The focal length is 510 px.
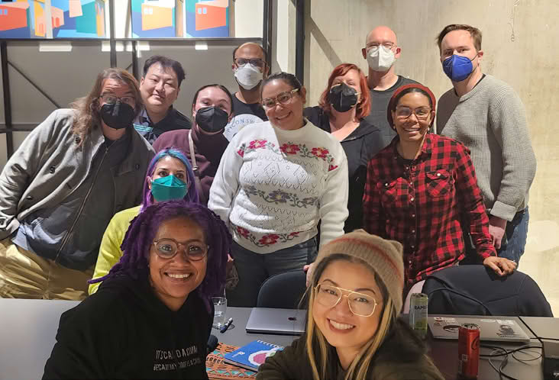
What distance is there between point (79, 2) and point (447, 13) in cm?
204

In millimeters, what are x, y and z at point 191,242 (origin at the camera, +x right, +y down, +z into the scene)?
(-279, 166, 1613)

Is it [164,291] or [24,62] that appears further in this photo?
[24,62]

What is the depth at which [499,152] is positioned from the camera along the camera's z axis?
2.63 meters

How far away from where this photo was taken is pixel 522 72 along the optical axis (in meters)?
2.65

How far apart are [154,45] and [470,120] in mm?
1774

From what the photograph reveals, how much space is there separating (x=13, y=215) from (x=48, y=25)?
43.9 inches

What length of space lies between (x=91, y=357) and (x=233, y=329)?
723 millimetres

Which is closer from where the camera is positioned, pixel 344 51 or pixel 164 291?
pixel 164 291

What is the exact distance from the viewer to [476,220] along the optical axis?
2654 millimetres

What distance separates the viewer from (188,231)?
1.61m

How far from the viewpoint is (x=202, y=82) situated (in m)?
2.85

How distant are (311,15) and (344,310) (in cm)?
178

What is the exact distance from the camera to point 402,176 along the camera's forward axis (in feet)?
8.62

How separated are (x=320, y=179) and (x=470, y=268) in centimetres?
92

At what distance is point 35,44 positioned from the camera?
2.97m

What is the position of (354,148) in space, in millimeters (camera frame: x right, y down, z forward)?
(397, -220, 2693)

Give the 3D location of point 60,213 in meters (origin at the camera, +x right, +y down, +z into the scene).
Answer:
(-1.27, 0.14, 2.96)

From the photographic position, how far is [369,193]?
2684 mm

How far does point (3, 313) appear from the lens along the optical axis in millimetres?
2070

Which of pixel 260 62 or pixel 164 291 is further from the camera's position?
pixel 260 62
